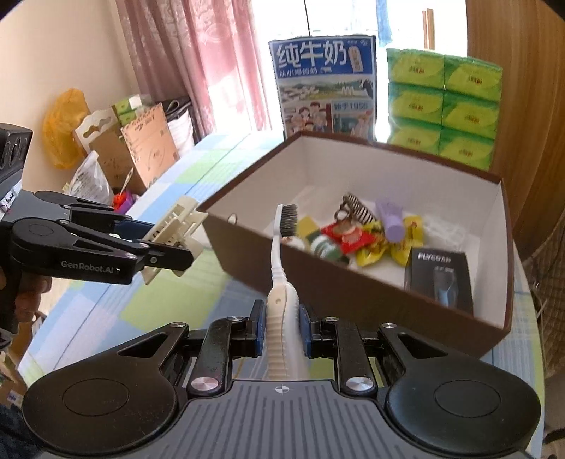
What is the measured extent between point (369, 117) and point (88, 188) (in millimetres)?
1197

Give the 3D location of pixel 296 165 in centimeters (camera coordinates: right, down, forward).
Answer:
(2.6, -13.9, 44.8)

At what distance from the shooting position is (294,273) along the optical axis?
0.845 feet

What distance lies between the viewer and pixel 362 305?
0.227 metres

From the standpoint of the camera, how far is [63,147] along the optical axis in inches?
42.02

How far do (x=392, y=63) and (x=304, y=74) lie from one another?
19.8 centimetres

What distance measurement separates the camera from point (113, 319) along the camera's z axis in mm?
344

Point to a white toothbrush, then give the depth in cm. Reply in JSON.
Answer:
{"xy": [282, 306], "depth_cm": 13.3}

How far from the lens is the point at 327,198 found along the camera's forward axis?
18.24 inches

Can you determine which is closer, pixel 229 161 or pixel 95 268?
pixel 95 268

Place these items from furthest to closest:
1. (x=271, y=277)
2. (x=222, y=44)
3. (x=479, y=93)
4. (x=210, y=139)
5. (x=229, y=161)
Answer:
1. (x=222, y=44)
2. (x=210, y=139)
3. (x=229, y=161)
4. (x=479, y=93)
5. (x=271, y=277)

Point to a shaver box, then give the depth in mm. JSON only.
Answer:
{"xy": [440, 279], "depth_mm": 262}

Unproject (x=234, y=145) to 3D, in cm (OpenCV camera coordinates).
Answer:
(-13.1, -27.5, 69.6)

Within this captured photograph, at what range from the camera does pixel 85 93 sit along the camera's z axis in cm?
125.7

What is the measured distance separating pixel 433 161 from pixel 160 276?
17.97 inches

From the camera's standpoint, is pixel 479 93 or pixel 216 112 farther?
pixel 216 112

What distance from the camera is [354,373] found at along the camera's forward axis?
0.199 feet

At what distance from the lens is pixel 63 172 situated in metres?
1.198

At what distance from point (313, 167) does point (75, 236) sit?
40.9 cm
